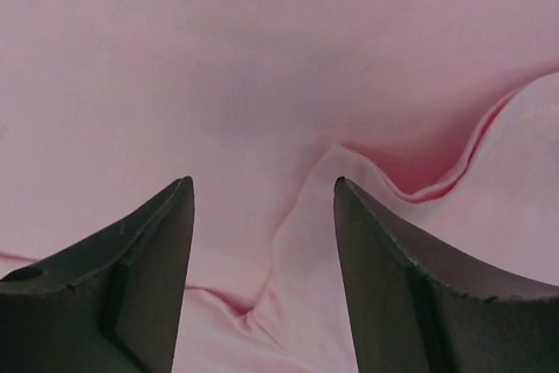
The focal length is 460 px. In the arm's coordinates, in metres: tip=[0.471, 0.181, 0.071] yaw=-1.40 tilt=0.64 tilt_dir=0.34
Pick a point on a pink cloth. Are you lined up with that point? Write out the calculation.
Pink cloth: at (263, 20)
Going straight down, the gripper lands at: (279, 142)
Gap right in the picture ≈ -0.006 m
Gap up in the picture ≈ 0.053 m
Picture right, in the arm's axes = (cos(yaw), sin(yaw)) = (cos(-1.40), sin(-1.40)) = (0.170, -0.985)
Picture up, in the arm's axes = (-sin(yaw), cos(yaw)) = (0.985, 0.170)
Move = gap right × picture right + gap up × picture up = -0.006 × (0.170, -0.985) + 0.053 × (0.985, 0.170) = (0.051, 0.015) m
New position = tip + move = (0.471, 0.181) + (0.051, 0.015) = (0.522, 0.196) m
Distance to move = √(0.051² + 0.015²) = 0.053 m
Lined up (within 0.02 m)? 0.053 ≥ 0.02, so no
